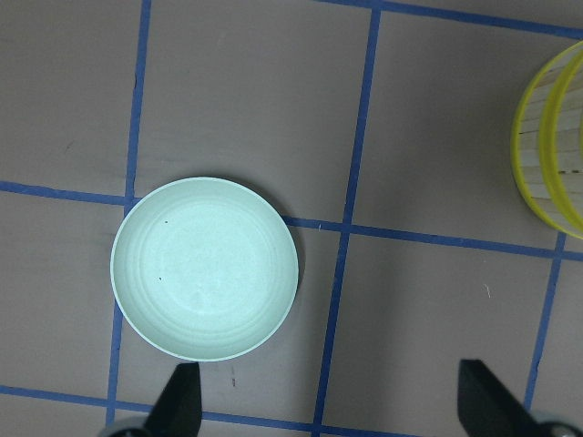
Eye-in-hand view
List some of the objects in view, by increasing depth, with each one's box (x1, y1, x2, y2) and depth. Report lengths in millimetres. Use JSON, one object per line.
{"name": "yellow basket", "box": [512, 41, 583, 239], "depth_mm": 401}
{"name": "light green plate", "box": [110, 178, 298, 361], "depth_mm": 475}

